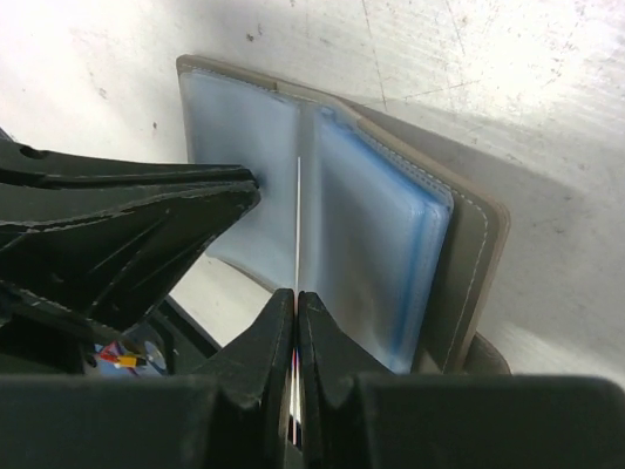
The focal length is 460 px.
Input: What's farther from the viewpoint: the spot at pixel (248, 236) or the spot at pixel (452, 352)?
Output: the spot at pixel (248, 236)
Input: Nearer to camera: the spot at pixel (554, 262), or the spot at pixel (75, 318)?
Output: the spot at pixel (554, 262)
Input: how far away is the spot at pixel (549, 352) from the camera in this shot
Give it in centimetres.
Output: 14.3 cm
